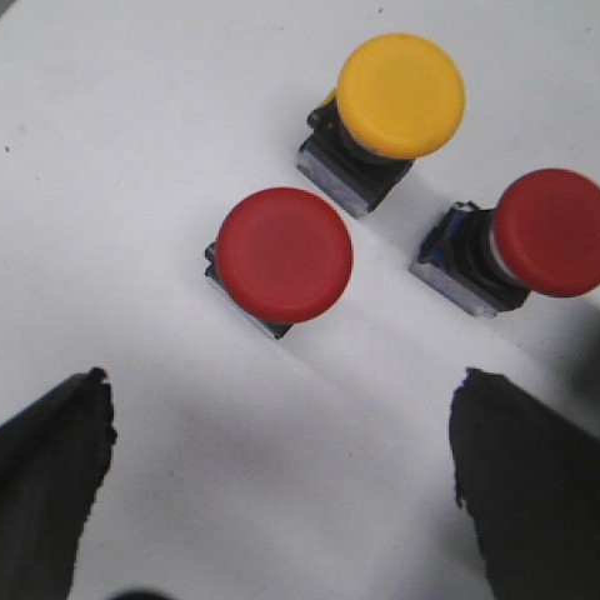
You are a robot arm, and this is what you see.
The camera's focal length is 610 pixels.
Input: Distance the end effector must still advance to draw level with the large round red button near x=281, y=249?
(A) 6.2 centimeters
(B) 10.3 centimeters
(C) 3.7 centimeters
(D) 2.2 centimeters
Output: (A)
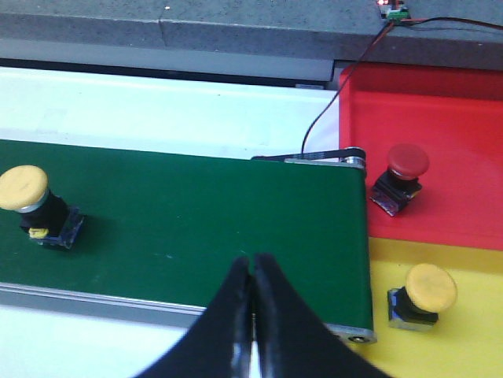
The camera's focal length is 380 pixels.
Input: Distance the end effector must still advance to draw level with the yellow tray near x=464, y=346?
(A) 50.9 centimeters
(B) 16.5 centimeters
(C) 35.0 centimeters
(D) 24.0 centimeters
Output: (B)
